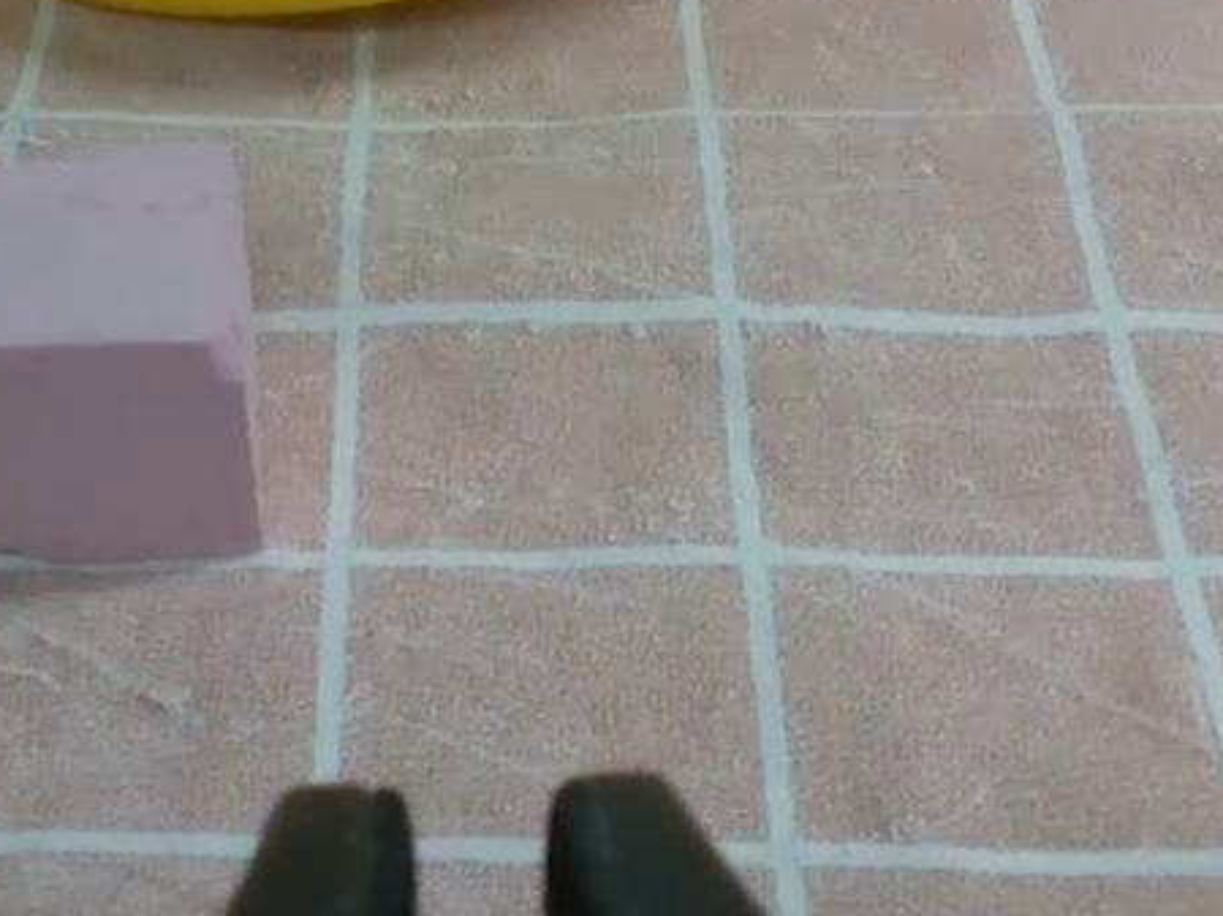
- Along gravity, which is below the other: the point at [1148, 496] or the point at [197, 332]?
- The point at [1148, 496]
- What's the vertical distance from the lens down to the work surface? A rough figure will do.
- 0.22 metres
